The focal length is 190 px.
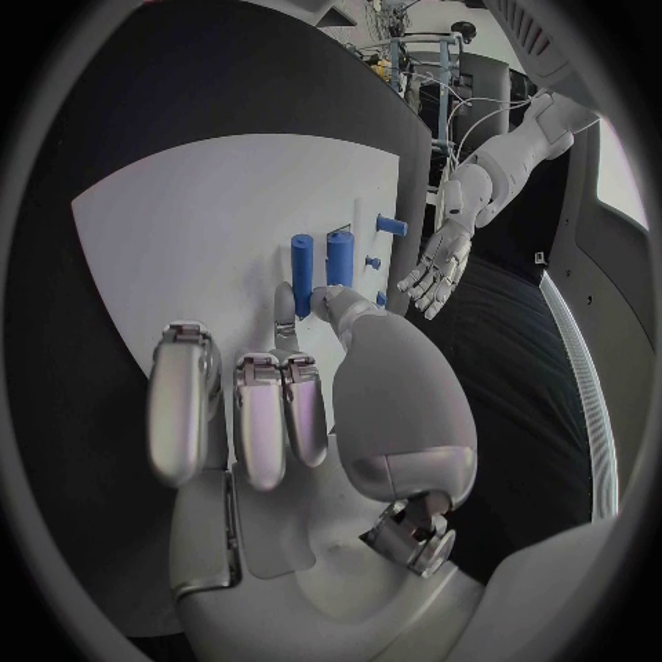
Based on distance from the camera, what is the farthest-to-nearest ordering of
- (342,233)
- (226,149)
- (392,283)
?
(392,283)
(342,233)
(226,149)

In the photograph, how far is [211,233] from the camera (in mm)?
89

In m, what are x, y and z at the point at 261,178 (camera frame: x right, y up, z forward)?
(-0.043, 0.080, 0.102)

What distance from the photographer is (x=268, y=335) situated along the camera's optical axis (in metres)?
0.151

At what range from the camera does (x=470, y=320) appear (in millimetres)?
1313

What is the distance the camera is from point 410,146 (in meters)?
0.298

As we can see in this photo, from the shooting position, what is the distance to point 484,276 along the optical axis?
151.0 cm

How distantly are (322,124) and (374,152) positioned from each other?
0.359 feet

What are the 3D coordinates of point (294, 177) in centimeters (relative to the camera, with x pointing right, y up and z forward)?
(-2.5, 9.4, 12.2)

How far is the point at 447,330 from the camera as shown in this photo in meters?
1.308

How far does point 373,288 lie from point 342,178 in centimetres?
16.6

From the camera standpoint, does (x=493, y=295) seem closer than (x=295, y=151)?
No

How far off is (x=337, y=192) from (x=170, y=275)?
0.156m

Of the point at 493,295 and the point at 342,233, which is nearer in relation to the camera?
the point at 342,233

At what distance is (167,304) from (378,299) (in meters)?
0.313

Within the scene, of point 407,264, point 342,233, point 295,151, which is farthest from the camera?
point 407,264

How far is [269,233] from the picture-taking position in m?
0.122

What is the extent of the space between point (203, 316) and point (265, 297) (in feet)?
0.164

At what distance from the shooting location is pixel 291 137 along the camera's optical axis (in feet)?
0.350

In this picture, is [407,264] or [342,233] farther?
[407,264]

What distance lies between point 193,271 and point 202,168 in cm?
4.6

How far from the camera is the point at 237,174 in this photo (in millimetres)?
89

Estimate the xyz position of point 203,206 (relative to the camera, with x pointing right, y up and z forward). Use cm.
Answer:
(-6.8, 5.5, 8.0)
